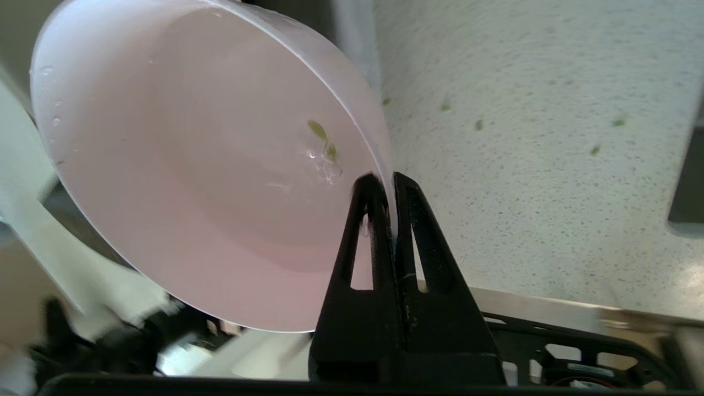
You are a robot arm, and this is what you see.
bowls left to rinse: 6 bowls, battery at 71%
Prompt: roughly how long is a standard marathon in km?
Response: About 42 km

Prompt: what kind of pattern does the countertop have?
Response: Fine dark speckles

Prompt: how far away is point (314, 291) from the camera in this shot
Response: 0.164 m

Prompt: farther from camera: the pink bowl at pixel (181, 154) than point (180, 35)?
Response: yes

Prompt: i need the depth for point (166, 89)
Response: 0.157 m

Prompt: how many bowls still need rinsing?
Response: There are 6 bowls left to rinse.

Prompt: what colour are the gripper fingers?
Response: Black

Prompt: Work out whether point (329, 205) or point (369, 65) is the more distant one.
Response: point (369, 65)

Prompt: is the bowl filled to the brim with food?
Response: No, it's nearly empty.

